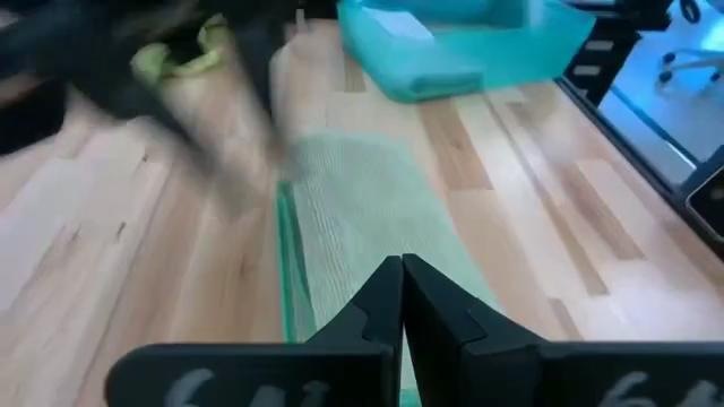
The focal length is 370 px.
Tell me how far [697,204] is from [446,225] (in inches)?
7.55

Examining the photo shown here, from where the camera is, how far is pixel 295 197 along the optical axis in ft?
0.90

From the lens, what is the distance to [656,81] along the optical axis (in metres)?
2.44

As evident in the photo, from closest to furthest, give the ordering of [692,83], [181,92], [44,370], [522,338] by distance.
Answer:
[522,338]
[44,370]
[181,92]
[692,83]

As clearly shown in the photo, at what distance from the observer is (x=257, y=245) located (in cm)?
23.9

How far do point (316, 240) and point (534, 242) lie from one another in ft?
0.50

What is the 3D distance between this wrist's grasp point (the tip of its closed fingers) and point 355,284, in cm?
11.8

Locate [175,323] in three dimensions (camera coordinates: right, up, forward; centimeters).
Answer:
(-10.3, -6.4, 19.8)

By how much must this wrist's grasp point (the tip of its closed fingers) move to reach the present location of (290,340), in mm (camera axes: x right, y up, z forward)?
(-50, -53, 86)

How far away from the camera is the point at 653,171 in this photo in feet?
1.07

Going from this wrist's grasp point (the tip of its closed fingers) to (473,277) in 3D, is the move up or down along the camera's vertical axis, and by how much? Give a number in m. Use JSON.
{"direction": "down", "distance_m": 0.026}

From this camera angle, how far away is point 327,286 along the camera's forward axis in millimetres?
221

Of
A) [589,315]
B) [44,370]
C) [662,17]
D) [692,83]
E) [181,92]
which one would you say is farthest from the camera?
[692,83]

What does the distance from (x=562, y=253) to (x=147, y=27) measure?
0.27 metres

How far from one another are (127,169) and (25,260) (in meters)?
0.09

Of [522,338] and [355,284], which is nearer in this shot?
[522,338]

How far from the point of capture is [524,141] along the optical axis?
0.35 m

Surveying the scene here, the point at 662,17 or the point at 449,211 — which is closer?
the point at 449,211

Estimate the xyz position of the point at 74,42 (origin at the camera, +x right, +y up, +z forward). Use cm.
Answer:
(-9.0, 5.1, 11.2)

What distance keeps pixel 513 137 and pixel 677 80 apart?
9.857ft

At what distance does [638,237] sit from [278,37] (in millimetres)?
281

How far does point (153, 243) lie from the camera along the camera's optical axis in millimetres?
234

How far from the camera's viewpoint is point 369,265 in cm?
23.4

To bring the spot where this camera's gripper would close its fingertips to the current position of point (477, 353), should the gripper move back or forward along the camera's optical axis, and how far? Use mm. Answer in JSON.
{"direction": "back", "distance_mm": 57}

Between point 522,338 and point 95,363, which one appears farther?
point 95,363

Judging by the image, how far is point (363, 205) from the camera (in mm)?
272

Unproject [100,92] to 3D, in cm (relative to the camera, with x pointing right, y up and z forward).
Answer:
(-9.0, 3.9, 12.3)
